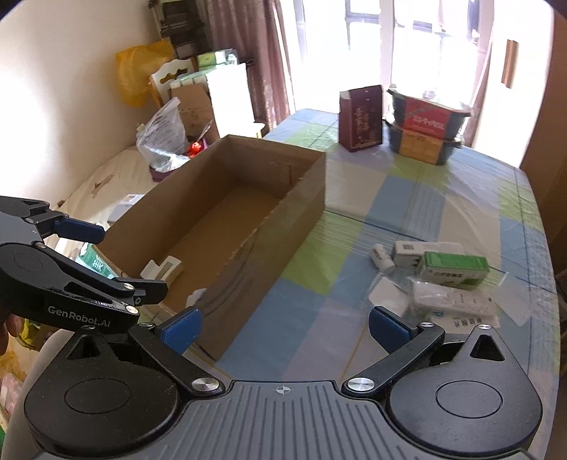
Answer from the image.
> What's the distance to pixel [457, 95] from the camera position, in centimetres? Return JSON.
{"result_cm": 123.3}
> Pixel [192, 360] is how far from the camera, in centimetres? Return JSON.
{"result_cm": 32.9}
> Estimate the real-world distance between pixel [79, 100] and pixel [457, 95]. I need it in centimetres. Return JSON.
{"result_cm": 231.7}
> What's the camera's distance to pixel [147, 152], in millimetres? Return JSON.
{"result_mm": 1060}
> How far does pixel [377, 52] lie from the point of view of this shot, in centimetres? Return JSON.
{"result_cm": 132.5}
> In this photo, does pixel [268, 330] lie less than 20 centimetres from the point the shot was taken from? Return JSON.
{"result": false}
